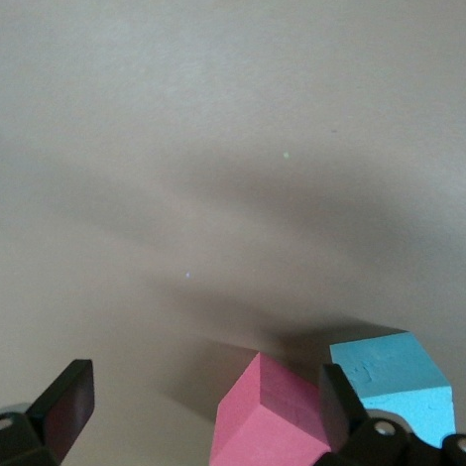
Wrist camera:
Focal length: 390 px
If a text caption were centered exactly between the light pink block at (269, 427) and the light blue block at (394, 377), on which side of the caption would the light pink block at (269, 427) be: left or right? Left.
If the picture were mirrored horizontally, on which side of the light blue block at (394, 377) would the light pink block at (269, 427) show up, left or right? Right.
